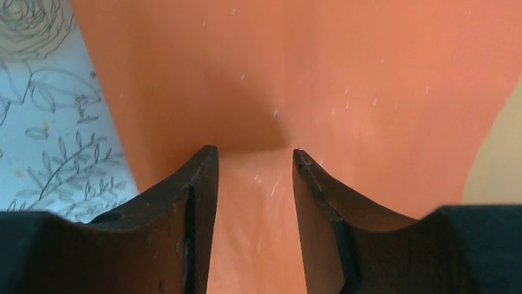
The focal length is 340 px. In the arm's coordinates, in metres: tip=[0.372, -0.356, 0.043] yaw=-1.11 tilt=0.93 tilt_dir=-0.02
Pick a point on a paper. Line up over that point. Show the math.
Paper: pixel (49, 149)
Where the gripper would land: (236, 148)
Gap right in the image ≈ -0.078 m
Gap up in the image ≈ 0.005 m
Image right, in the arm's axes = (cos(yaw), sin(yaw)) = (cos(-1.11), sin(-1.11)) = (0.445, -0.896)
Image up, in the arm's axes = (-sin(yaw), cos(yaw)) = (0.896, 0.445)
Move = gap right * image right + gap up * image up = -0.078 * (0.445, -0.896) + 0.005 * (0.896, 0.445) = (-0.030, 0.072) m
Goal = tip + move = (0.372, -0.356) + (-0.030, 0.072) = (0.342, -0.284) m
Distance to move = sqrt((-0.030)^2 + 0.072^2) = 0.078 m
Lined up to begin with (within 0.02 m)? 0.078 >= 0.02, so no
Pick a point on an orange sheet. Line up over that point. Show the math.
Orange sheet: pixel (357, 35)
Where the gripper would land: (236, 148)
Gap right in the image ≈ 0.058 m
Gap up in the image ≈ 0.055 m
Image right, in the arm's axes = (cos(yaw), sin(yaw)) = (cos(-1.11), sin(-1.11)) = (0.445, -0.896)
Image up, in the arm's axes = (-sin(yaw), cos(yaw)) = (0.896, 0.445)
Move = gap right * image right + gap up * image up = 0.058 * (0.445, -0.896) + 0.055 * (0.896, 0.445) = (0.075, -0.027) m
Goal = tip + move = (0.372, -0.356) + (0.075, -0.027) = (0.447, -0.383) m
Distance to move = sqrt(0.075^2 + (-0.027)^2) = 0.080 m
Lined up to begin with (within 0.02 m)? 0.080 >= 0.02, so no
